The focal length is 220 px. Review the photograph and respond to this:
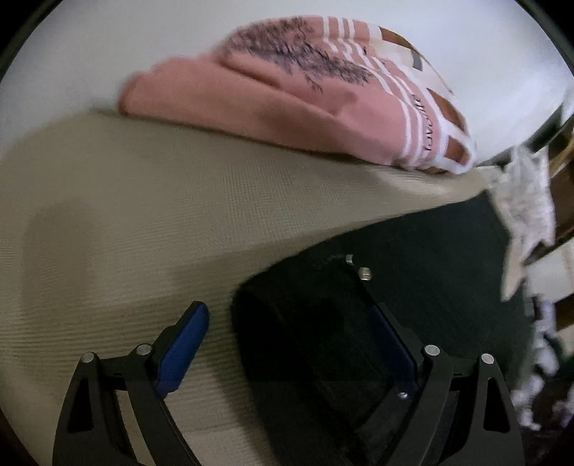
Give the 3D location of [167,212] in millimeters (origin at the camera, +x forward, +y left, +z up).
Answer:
(130, 80, 20)

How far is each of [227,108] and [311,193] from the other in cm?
10.1

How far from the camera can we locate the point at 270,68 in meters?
0.14

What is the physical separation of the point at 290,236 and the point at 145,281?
0.10m

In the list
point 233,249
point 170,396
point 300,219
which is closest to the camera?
point 170,396

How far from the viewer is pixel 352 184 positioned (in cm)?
20.5

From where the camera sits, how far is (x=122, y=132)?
0.14m

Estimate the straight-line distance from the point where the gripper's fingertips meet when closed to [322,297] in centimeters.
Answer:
2.2

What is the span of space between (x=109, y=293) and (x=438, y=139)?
1.138 feet

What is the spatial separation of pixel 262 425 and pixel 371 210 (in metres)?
0.20

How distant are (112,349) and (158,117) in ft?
0.63

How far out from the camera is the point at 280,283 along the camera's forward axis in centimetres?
13.2

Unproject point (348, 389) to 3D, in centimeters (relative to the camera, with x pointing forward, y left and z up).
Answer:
(10.2, -3.4, -8.3)

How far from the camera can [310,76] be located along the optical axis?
0.15 metres

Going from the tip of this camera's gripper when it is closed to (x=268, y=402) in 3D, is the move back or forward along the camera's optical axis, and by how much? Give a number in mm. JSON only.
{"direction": "back", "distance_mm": 31}

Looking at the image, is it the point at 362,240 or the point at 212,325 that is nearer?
the point at 212,325

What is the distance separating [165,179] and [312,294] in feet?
0.43

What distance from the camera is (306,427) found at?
90 mm

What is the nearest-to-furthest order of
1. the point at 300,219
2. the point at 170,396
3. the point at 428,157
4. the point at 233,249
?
the point at 170,396
the point at 233,249
the point at 300,219
the point at 428,157

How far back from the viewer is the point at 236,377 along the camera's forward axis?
0.344 feet

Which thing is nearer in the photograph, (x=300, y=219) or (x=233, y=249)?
(x=233, y=249)

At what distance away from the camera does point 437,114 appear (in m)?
0.20

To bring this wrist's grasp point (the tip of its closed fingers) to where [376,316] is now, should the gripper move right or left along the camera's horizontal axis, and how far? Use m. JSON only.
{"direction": "right", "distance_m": 0.044}

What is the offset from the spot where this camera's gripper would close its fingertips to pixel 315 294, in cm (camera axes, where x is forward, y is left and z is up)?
(0.2, -1.7, 0.3)

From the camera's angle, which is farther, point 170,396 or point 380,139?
point 380,139

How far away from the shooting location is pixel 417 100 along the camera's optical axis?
0.611 ft

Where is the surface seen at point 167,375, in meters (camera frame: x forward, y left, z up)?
(0.061, 0.044, -0.049)
